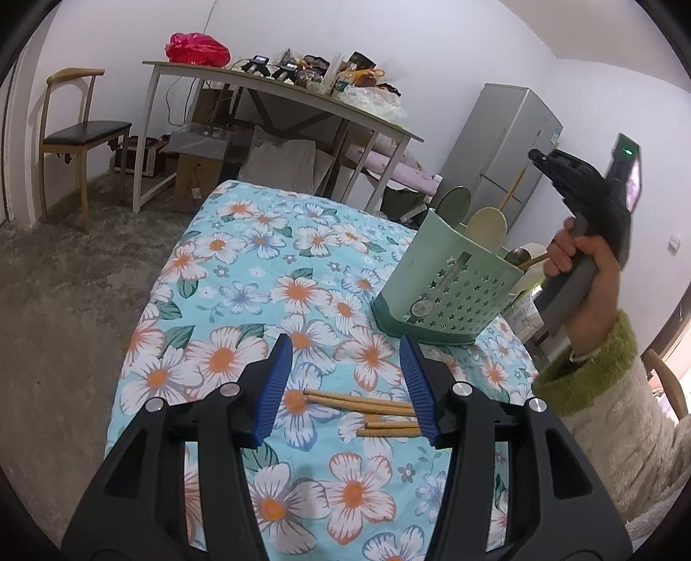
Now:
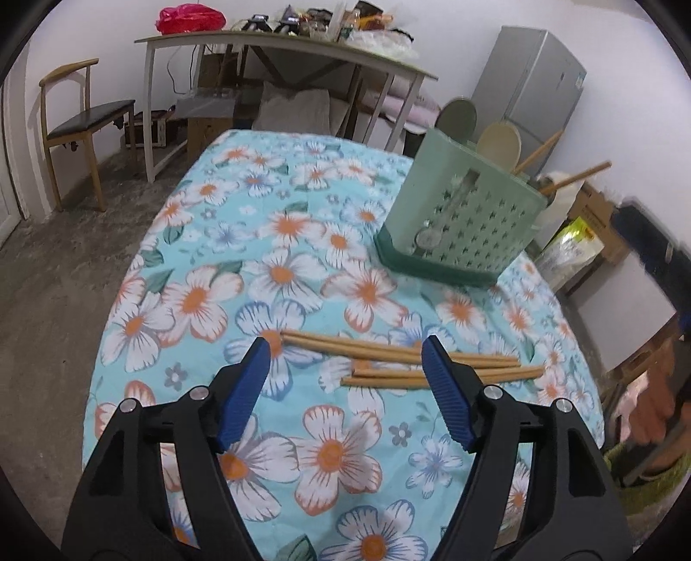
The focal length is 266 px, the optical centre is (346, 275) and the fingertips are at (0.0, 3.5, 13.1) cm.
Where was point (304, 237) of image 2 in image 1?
[314, 304]
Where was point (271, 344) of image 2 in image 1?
[296, 402]
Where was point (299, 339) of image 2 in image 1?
[319, 398]
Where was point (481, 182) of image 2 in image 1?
[471, 262]
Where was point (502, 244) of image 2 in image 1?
[482, 310]
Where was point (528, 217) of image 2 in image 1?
[506, 287]
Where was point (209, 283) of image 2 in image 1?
[235, 345]
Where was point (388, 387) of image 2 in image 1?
[394, 436]
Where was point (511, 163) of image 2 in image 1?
[496, 245]
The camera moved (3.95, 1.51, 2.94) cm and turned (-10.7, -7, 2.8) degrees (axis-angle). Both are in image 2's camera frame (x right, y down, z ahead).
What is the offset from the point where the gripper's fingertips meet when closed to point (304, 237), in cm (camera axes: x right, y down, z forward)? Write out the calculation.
Match in image 1: (314, 304)
Lens distortion: small
Corrected for the turn = (314, 304) rotated by (10.7, 7, -2.8) degrees = (347, 255)
Disparity in x = 347 - 304 = 43 px
Pixels from centre = 347 - 346 = 1 px
Depth = (focal length * move right - pixels from centre * move ahead) / disparity = (266 * 3.95 - 1 * 2.94) / 43 = (1050.7 - 2.94) / 43 = 1047.76 / 43 = 24.4 cm
Right of the camera = (x - centre x) * depth / focal length = (304 - 346) * 24.4 / 266 = -3.9 cm
Down from the camera = (y - centre y) * depth / focal length = (237 - 275) * 24.4 / 266 = -3.5 cm
From the fingertips = (right, down, depth) - fingertips = (-3.9, -3.5, 24.4) - (0.0, 3.5, 13.1) = (-3.9, -7.0, 11.3) cm
Between the fingers? no
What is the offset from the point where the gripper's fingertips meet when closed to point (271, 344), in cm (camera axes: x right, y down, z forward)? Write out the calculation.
Match in image 1: (296, 402)
Lens distortion: small
Corrected for the turn = (296, 402) rotated by (10.7, 7, -2.8) degrees = (336, 345)
Disparity in x = 336 - 271 = 65 px
Pixels from centre = 336 - 346 = -10 px
Depth = (focal length * move right - pixels from centre * move ahead) / disparity = (266 * 3.95 - (-10) * 2.94) / 65 = (1050.7 - (-29.4)) / 65 = 1080.1 / 65 = 16.6 cm
Right of the camera ~ -5.0 cm
Down from the camera ~ 4.6 cm
From the fingertips = (right, down, depth) - fingertips = (-5.0, 4.6, 16.6) - (0.0, 3.5, 13.1) = (-5.0, 1.1, 3.5) cm
Between the fingers? no
